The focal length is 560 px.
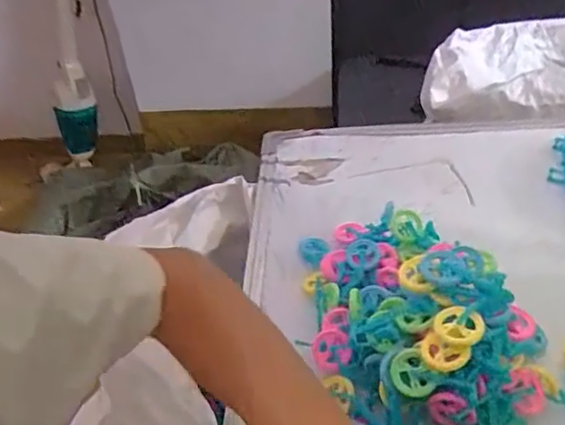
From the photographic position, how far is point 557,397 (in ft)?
1.303

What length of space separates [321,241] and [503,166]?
0.244m

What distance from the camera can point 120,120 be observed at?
1565mm

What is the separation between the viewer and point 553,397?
1.303ft

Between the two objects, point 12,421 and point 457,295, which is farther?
point 457,295

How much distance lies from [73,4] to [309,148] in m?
0.836

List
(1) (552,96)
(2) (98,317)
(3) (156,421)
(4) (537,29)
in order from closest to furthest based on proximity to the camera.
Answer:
(2) (98,317)
(3) (156,421)
(1) (552,96)
(4) (537,29)

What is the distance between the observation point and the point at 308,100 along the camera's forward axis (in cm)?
148.0

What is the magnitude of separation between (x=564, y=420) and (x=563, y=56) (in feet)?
2.376

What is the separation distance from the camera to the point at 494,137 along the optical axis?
0.676 meters

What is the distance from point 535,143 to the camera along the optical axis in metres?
0.649

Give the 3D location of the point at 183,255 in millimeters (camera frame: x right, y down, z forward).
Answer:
(-68, 29, 383)

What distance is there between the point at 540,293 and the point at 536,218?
0.325 ft

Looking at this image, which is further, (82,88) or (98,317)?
(82,88)

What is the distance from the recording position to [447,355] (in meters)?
0.345

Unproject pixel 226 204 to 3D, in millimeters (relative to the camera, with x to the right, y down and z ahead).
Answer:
(-63, -9, 629)

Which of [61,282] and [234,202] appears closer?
[61,282]

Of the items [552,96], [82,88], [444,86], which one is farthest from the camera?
[82,88]

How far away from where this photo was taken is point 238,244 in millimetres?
639

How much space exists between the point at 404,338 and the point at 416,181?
11.30 inches

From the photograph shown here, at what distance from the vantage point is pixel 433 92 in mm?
834

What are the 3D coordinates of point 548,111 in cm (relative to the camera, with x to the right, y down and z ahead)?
(35.7, -13.5, 75.3)

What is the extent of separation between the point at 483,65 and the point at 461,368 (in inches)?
27.14
